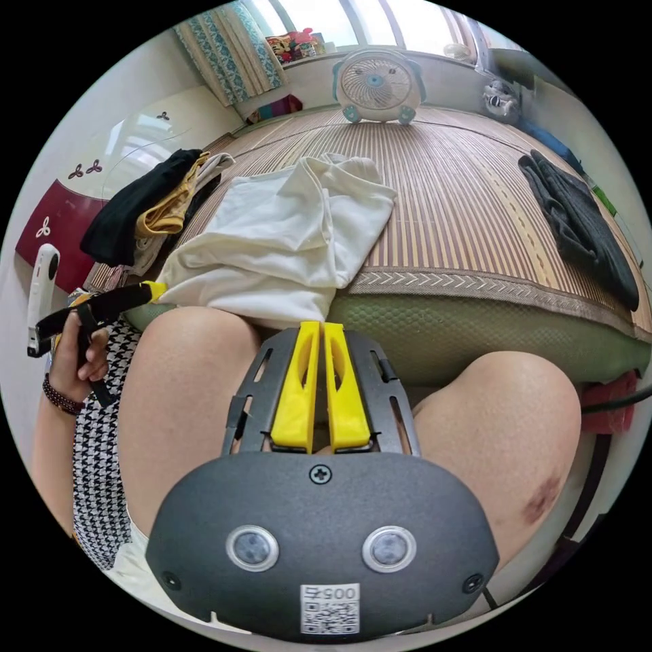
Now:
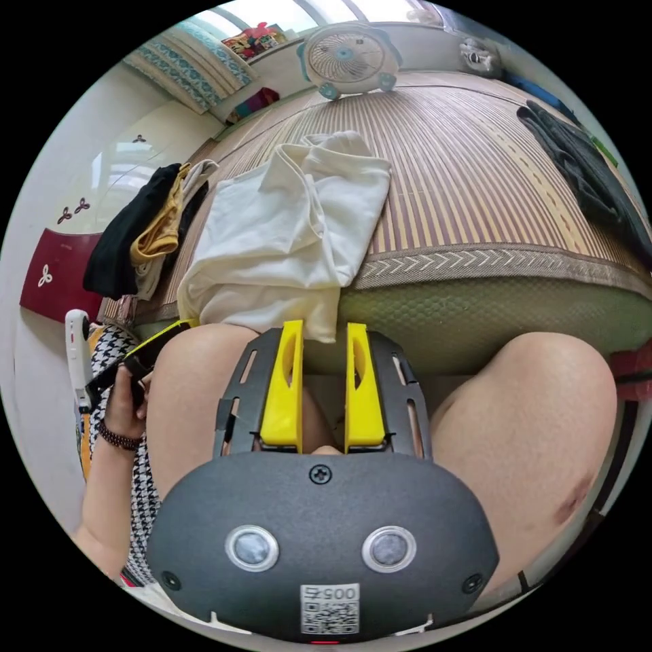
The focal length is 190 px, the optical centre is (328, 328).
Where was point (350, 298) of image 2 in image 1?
[342, 300]
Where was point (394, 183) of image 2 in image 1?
[395, 210]
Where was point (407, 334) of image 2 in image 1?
[388, 338]
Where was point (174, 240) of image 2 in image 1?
[180, 223]
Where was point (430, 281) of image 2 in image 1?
[412, 295]
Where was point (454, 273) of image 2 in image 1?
[433, 290]
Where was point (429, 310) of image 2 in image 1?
[409, 318]
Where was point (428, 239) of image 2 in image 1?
[416, 261]
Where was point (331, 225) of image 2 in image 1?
[337, 236]
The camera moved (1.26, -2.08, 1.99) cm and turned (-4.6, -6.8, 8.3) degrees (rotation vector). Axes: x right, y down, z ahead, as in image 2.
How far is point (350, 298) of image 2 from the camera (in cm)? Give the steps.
Match in image 1: (342, 300)
Lens distortion: small
With the camera's turn undone = (342, 300) rotated by (4.6, 6.8, -8.3) degrees = (360, 280)
Disparity in y = 280 − 298 = -18 px
Pixels from centre = 280 − 328 = -48 px
Depth = (focal length × move down − pixels from centre × move ahead) ÷ disparity = (190 × (-2.08) − (-48) × 1.99) ÷ (-18) = (-395.2 − (-95.52)) ÷ (-18) = -299.68 ÷ (-18) = 16.6 cm
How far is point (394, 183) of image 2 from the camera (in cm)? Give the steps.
Match in image 1: (395, 210)
Lens distortion: too large to triangulate
Depth by eye ≈ 16.7 cm
